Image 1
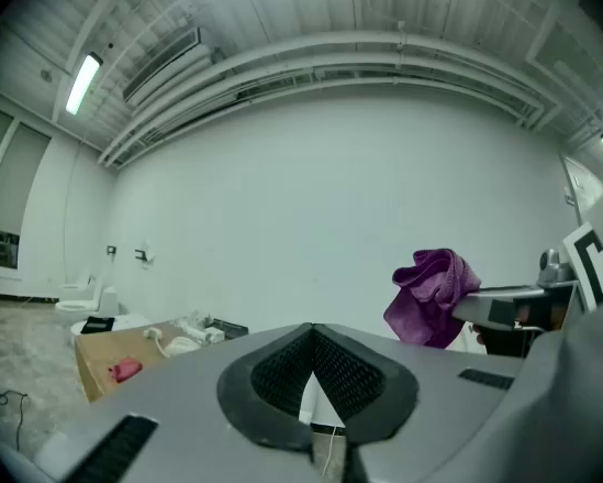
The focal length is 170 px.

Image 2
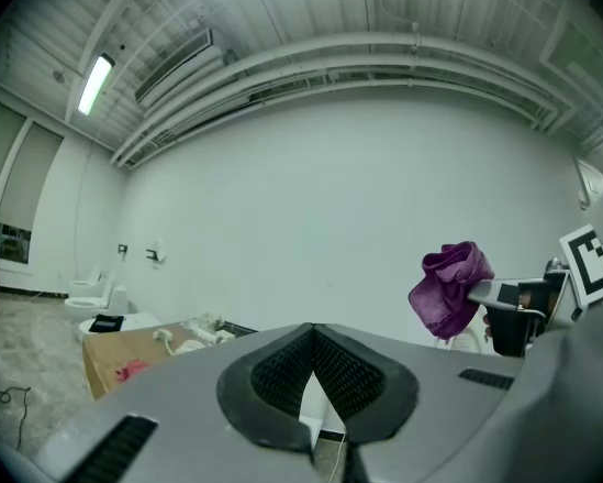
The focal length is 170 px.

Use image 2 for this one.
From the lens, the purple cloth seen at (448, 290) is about 0.161 meters away.
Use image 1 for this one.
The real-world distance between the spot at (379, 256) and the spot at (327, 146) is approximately 0.823 meters.
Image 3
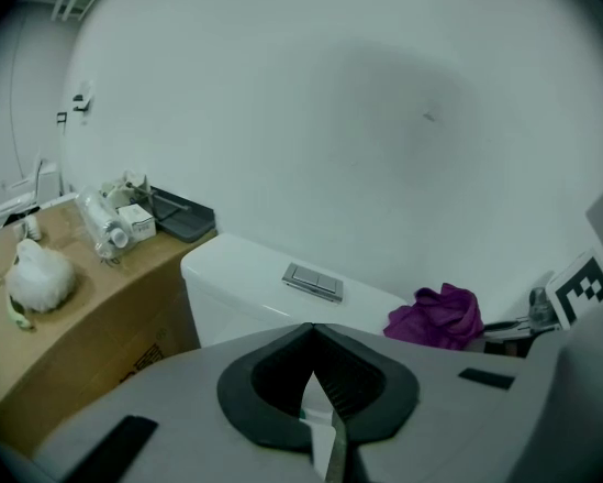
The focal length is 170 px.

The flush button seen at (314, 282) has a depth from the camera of 0.230 meters.
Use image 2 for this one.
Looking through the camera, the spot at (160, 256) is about 1.368 meters away.
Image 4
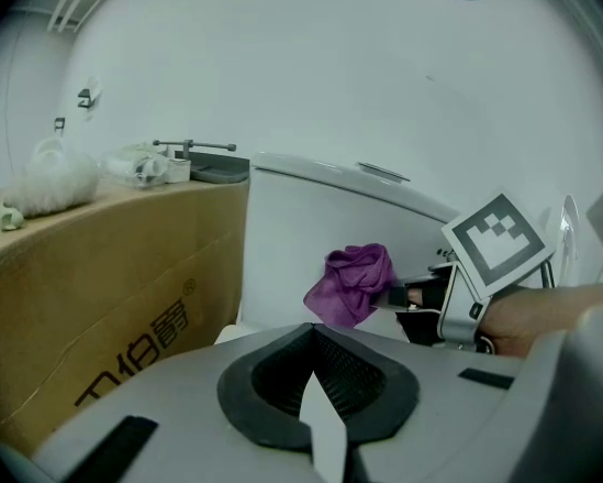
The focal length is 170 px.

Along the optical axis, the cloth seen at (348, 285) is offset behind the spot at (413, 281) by 0.052 meters.
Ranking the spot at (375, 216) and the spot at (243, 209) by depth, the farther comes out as the spot at (243, 209).
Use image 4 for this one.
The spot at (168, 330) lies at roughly 0.239 meters from the camera.
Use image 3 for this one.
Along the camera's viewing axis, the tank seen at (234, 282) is 0.207 meters out.
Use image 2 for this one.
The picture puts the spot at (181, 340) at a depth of 0.752 meters.
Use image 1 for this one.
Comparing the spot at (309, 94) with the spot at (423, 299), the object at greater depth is the spot at (309, 94).
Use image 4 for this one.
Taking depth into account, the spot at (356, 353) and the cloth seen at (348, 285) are 0.119 meters apart.
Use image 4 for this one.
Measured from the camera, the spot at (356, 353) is 0.067 meters away.
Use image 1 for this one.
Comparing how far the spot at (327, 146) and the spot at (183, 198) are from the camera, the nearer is the spot at (327, 146).
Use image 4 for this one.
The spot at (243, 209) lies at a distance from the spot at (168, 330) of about 0.332 meters.
